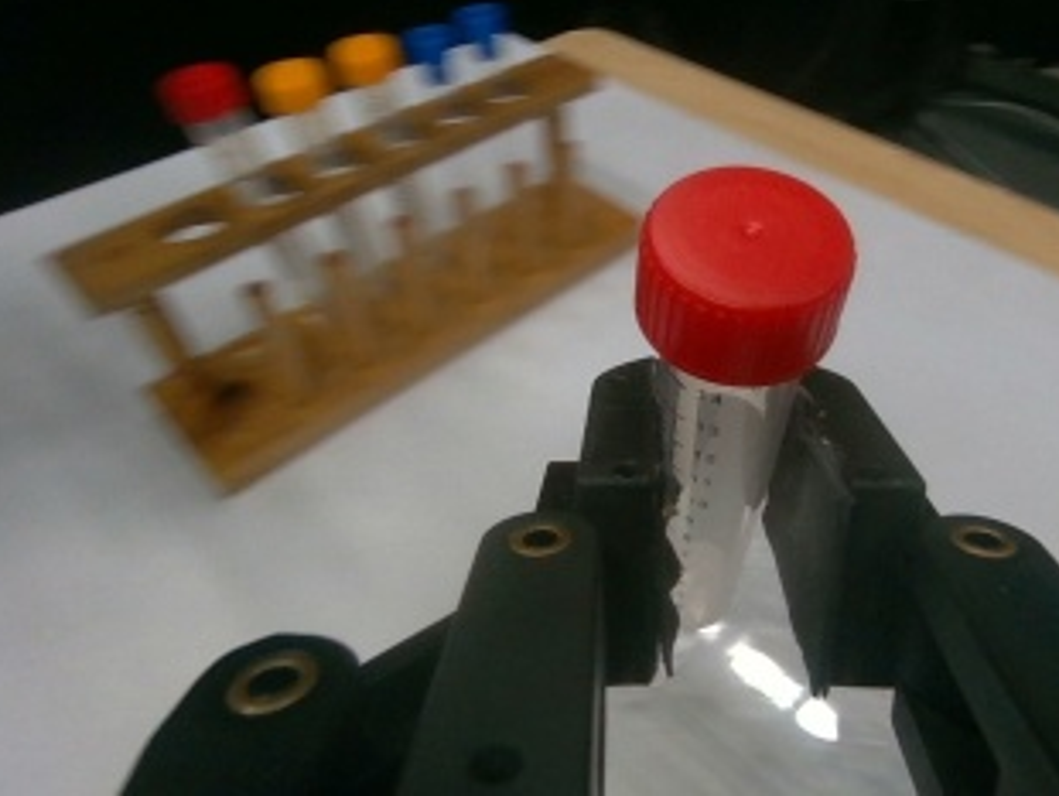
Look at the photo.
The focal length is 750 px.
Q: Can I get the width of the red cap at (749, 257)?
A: A grasp on the red cap at (749, 257) requires a jaw opening of about 0.017 meters.
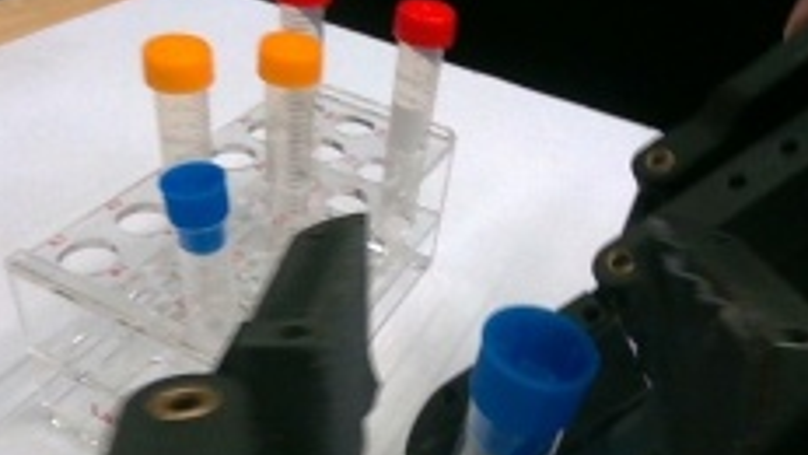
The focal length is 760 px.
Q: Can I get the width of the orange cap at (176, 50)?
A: A grasp on the orange cap at (176, 50) requires a jaw opening of about 0.019 meters.
